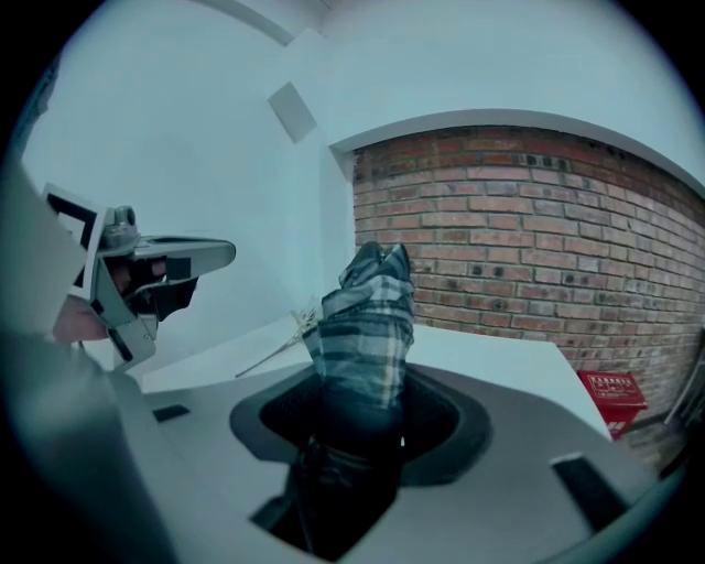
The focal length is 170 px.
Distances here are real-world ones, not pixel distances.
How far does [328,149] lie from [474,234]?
667 mm

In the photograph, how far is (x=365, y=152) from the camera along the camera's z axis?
65.7 centimetres

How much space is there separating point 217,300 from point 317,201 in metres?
0.49

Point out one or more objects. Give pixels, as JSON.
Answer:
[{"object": "umbrella", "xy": [370, 321]}]

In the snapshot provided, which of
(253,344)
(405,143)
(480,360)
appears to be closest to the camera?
(480,360)

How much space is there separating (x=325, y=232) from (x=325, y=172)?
0.825 feet

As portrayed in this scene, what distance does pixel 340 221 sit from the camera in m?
0.69

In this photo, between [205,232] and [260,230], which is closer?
[205,232]

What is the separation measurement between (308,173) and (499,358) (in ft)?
2.75

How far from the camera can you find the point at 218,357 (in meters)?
0.30

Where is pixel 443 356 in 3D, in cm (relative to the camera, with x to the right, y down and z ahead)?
(18.9, 16.4, 31.8)

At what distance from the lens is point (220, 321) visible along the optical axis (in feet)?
1.45

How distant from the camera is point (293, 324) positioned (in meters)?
0.49

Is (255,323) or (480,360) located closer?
(480,360)

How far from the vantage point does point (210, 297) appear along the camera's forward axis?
1.368ft

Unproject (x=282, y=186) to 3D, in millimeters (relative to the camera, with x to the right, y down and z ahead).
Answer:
(-305, -391, 603)

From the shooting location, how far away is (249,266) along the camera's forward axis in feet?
1.73

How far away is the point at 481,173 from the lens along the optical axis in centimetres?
45.1
